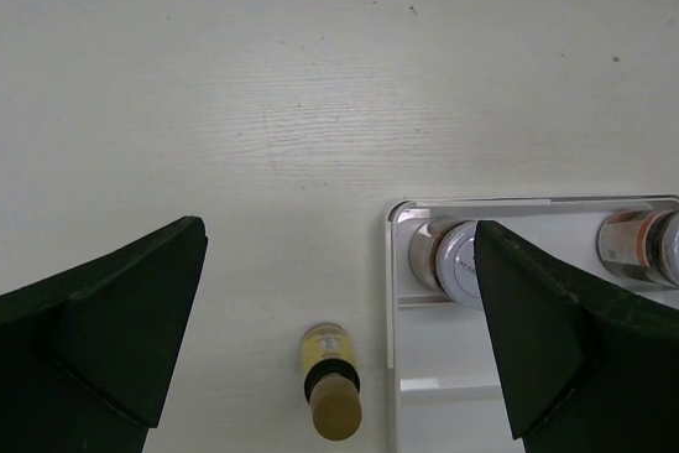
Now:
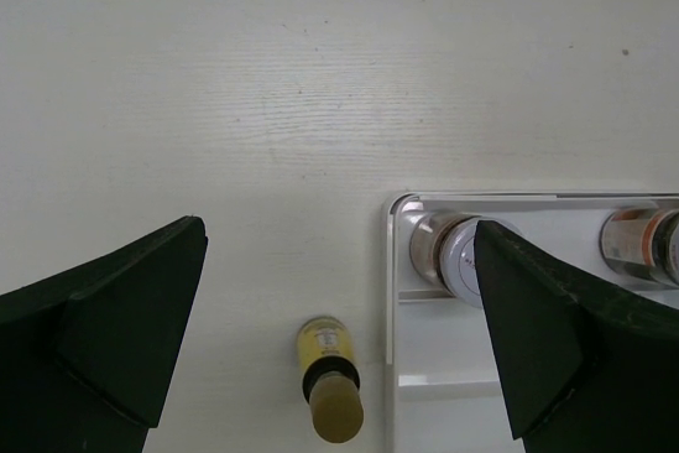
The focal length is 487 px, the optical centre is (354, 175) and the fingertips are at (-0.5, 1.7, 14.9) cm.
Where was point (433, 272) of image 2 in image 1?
[431, 277]
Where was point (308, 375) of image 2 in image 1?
[309, 377]
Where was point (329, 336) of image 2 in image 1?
[330, 340]
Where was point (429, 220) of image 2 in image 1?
[427, 226]
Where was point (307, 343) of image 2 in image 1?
[309, 348]
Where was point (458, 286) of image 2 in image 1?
[454, 290]
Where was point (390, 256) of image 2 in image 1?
[389, 263]
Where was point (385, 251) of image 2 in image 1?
[384, 258]
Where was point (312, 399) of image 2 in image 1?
[312, 399]
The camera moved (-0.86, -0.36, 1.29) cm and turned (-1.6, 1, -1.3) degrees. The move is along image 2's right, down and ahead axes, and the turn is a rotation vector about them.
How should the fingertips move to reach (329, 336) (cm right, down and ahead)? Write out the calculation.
Match in image 1: (330, 340)
Lens distortion: small, but the shift is too small to rely on once the turn is undone
Depth by eye: about 35.4 cm
Right of the camera = (x - centre x) * depth / focal length = (329 - 354) * 35.4 / 487 = -1.8 cm
Down from the camera = (y - centre y) * depth / focal length = (336 - 175) * 35.4 / 487 = 11.7 cm
Offset = (right, down, depth) - fingertips = (-1.8, 11.7, 35.4) - (-0.5, 1.7, 14.9) = (-1.3, 10.0, 20.5) cm
If I closed now, would that point be between the fingertips? no
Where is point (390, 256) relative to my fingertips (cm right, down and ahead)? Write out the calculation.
Match in image 1: (389, 263)
Lens distortion: small
Without the rotation = (389, 263) rotated by (1.6, -1, 1.3) degrees = (378, 250)
Disparity in x = 378 - 390 = -12 px
Pixels from centre = 378 - 354 = 24 px
Depth = (focal length * move right - pixels from centre * move ahead) / disparity = (487 * (-0.86) - 24 * 1.29) / (-12) = (-418.82 - 30.96) / (-12) = -449.78 / (-12) = 37.5 cm
Right of the camera = (x - centre x) * depth / focal length = (390 - 354) * 37.5 / 487 = 2.8 cm
Down from the camera = (y - centre y) * depth / focal length = (256 - 175) * 37.5 / 487 = 6.2 cm
Offset = (right, down, depth) - fingertips = (2.8, 6.2, 37.5) - (-0.5, 1.7, 14.9) = (3.3, 4.5, 22.6) cm
If I closed now, would that point be between the fingertips? no
